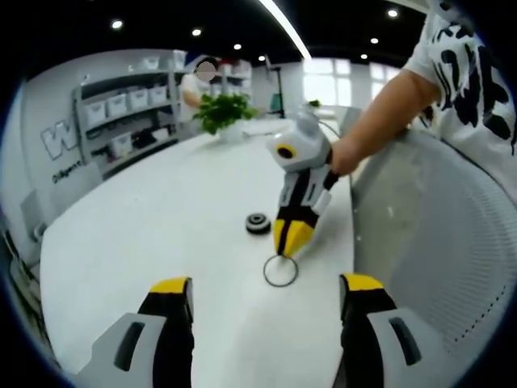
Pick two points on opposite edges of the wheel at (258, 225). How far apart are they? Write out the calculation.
Actual span ≈ 3.8 cm
Edge pixels: (258, 212), (258, 234)
Span in pixels = 234 − 212 = 22 px
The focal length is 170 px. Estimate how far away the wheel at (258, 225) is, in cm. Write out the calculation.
Distance = focal length × actual span ÷ span in pixels = 170 × 3.8 ÷ 22 = 29.4 cm
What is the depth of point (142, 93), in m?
1.465
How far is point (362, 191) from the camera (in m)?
0.358
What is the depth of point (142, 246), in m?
0.264
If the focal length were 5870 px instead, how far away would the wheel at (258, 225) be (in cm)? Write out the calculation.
Distance = focal length × actual span ÷ span in pixels = 5870 × 3.8 ÷ 22 = 1013.9 cm
